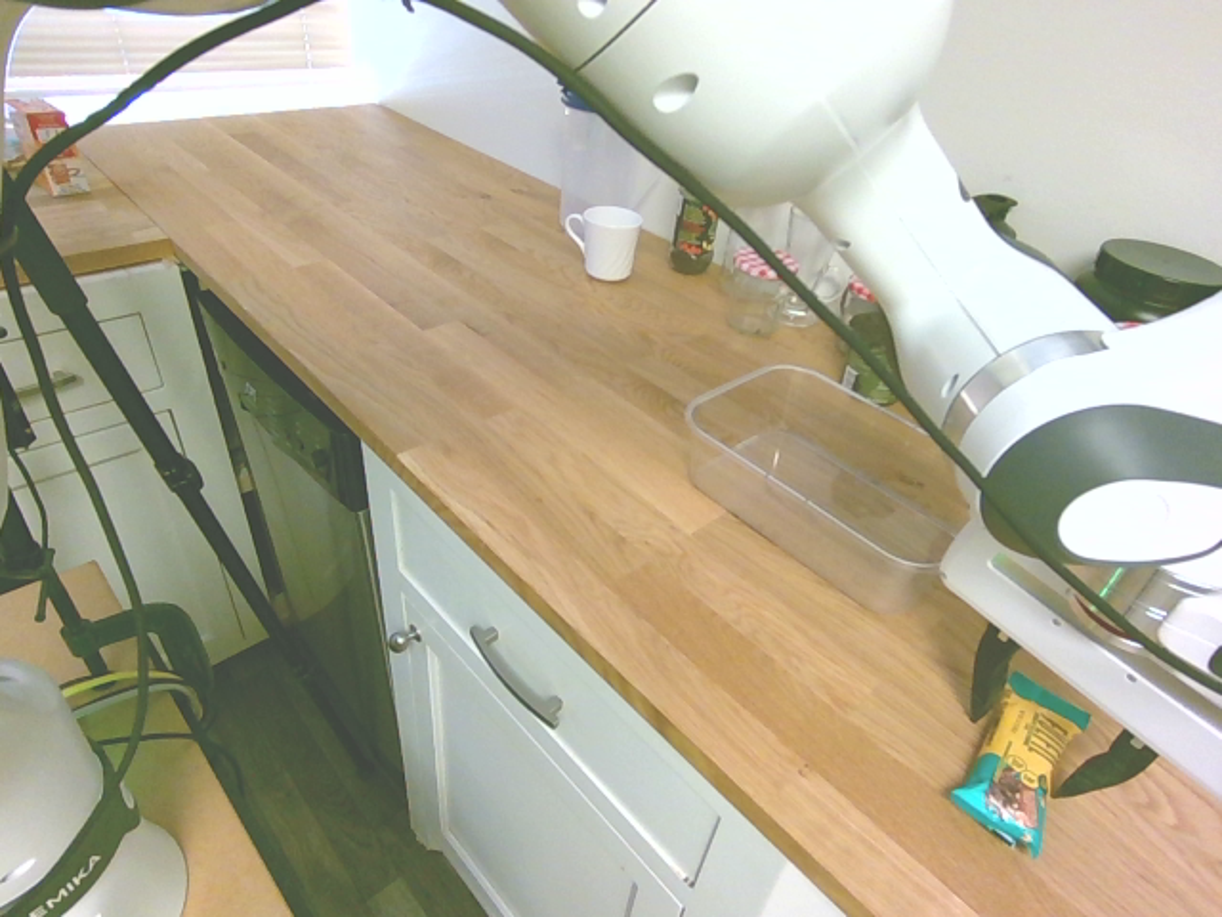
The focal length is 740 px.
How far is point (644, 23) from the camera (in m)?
0.197
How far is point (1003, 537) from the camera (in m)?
0.319
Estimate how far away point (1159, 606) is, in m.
0.353
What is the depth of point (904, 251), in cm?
35.1
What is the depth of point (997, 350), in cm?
32.8
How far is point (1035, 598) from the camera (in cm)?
43.8
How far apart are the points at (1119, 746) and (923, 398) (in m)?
0.248
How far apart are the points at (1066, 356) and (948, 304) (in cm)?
7.3
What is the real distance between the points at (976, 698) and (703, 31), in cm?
48.4
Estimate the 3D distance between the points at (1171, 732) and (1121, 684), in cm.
3.0
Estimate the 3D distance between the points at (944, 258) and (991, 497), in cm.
12.3
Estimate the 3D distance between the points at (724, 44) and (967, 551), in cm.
38.3
